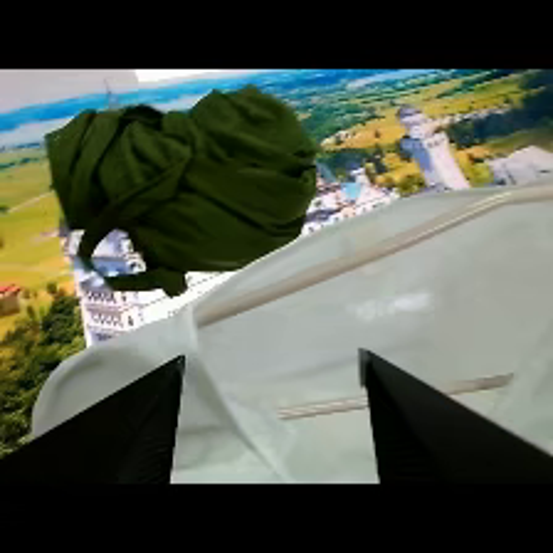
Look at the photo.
- The surface at <532, 159> and the surface at <159, 235>: which one is nearer to the camera?
- The surface at <159, 235>
- Distance, the surface at <507, 174> to the surface at <206, 119>? Measure in cm.
- 41.8 centimetres
- Give the depth of the surface at <401, 178> relative to the camera. Measure in cm.
- 80.7 centimetres
- distance from the surface at <159, 235> to the surface at <401, 178>? Measure in cm.
- 33.9 centimetres
- What's the depth to the surface at <257, 255>? Measure in cm.
- 71.4 centimetres
- Estimate the camera's range to the surface at <16, 159>. Measure in cm.
- 79.9 centimetres
- Find the distance between the surface at <507, 174> and the camera. Measure in cm.
- 81.6 centimetres
- distance camera the surface at <206, 119>
Measure in cm.
- 76.8 centimetres
